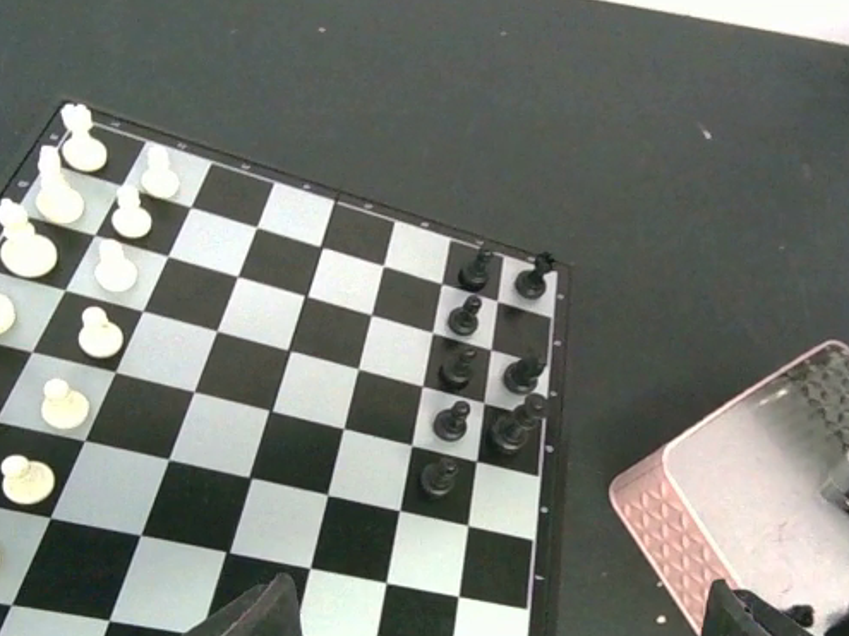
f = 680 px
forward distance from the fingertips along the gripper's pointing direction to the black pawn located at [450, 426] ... 200 millimeters.
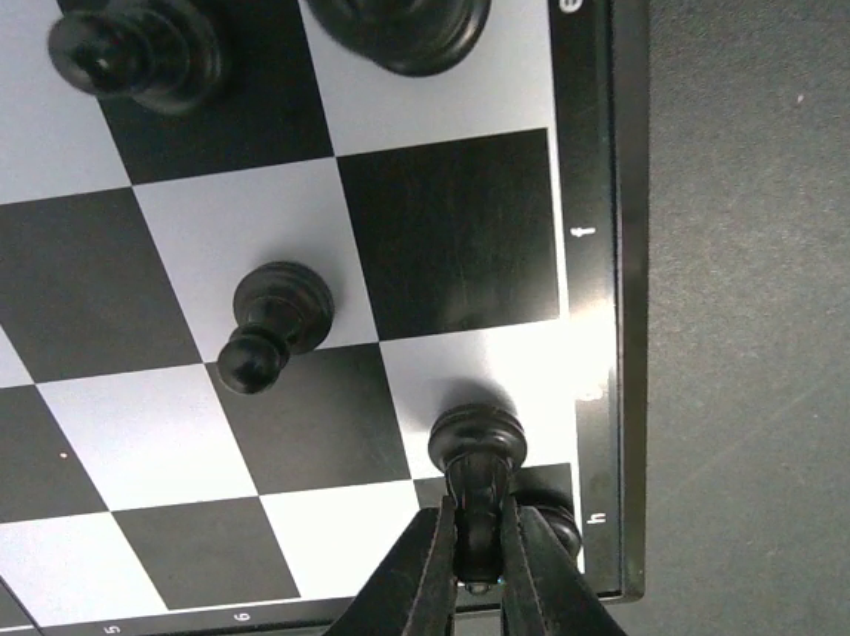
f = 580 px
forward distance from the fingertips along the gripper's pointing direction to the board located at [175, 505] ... 18 millimeters.
